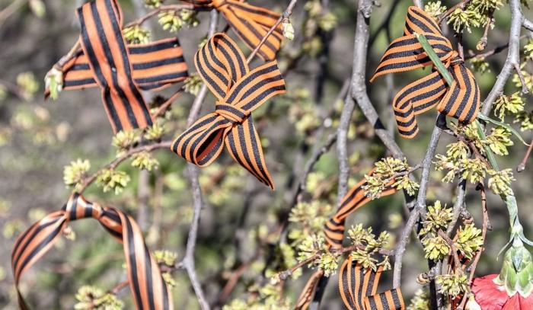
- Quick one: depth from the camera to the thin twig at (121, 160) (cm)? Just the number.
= 83.3
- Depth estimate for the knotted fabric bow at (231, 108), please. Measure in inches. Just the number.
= 29.4
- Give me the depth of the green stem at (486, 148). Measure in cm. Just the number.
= 68.4
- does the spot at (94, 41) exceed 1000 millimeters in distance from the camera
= No.
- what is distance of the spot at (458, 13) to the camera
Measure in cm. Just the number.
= 70.8
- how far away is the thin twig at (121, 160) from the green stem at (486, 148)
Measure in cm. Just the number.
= 33.7
